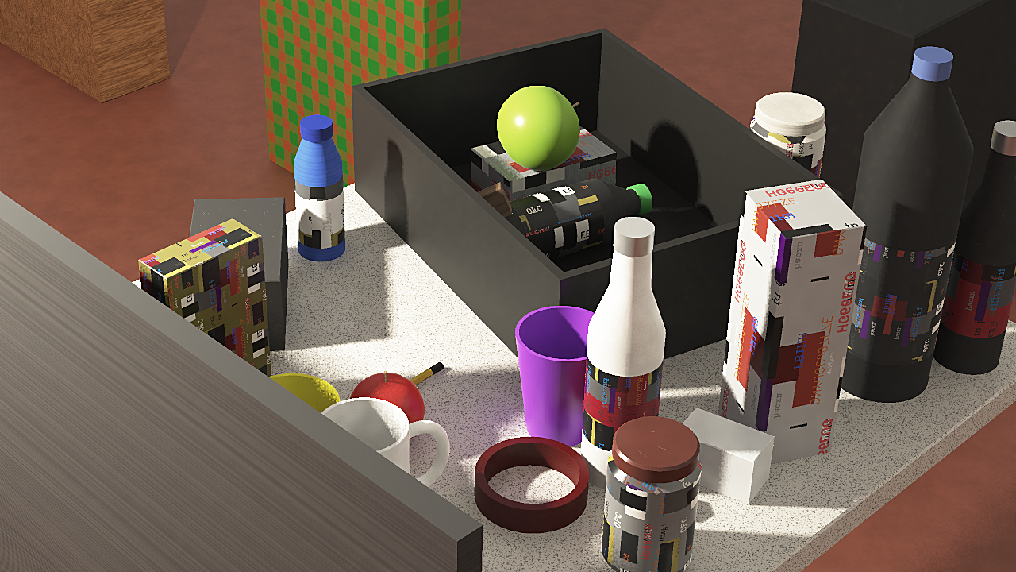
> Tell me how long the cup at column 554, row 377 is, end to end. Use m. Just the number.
0.11
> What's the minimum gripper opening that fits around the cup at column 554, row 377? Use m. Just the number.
0.05
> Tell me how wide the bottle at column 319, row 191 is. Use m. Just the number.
0.04
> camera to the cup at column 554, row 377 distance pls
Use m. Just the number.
1.36
